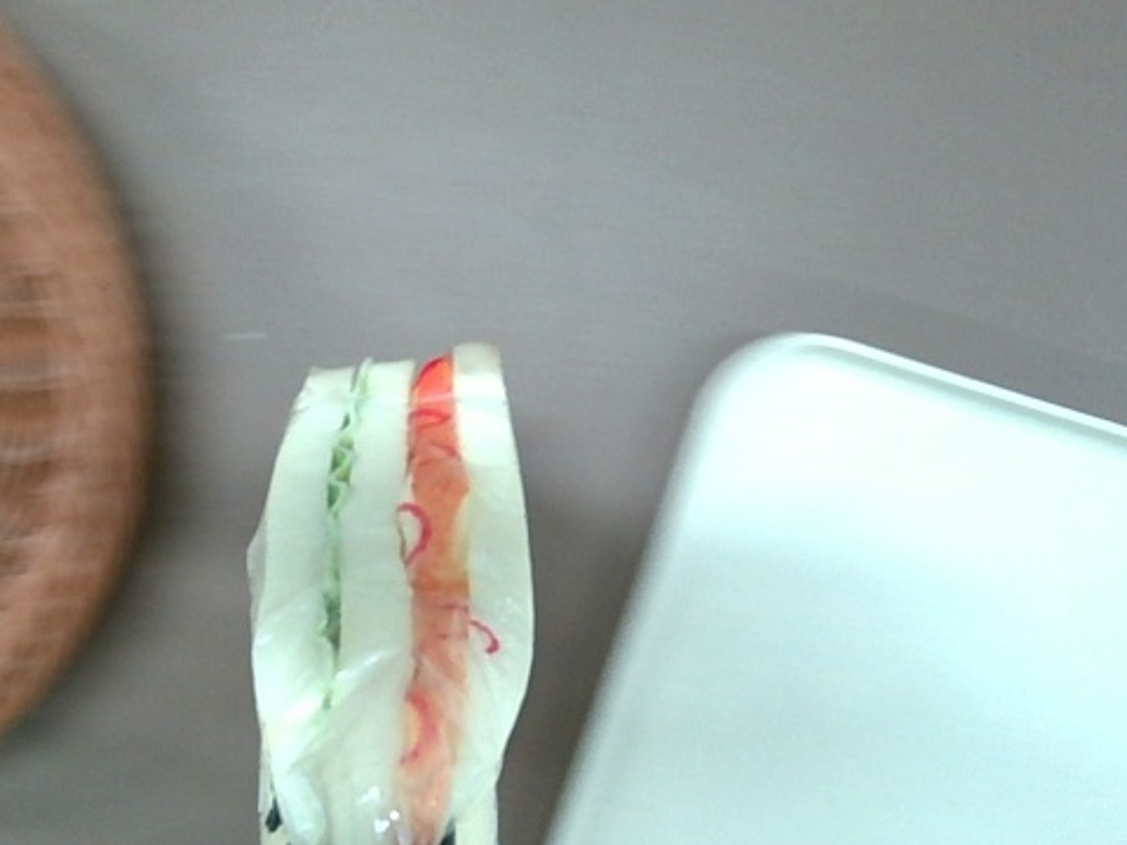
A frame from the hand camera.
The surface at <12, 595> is 2.4 cm above the table.
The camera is 31.3 cm above the table.
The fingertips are 16.5 cm off the table.
